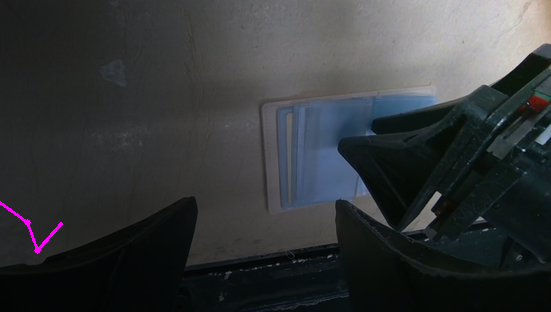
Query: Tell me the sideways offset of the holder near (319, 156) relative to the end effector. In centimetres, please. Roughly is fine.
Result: right 4
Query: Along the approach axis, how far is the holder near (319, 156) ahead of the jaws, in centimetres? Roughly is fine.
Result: 8
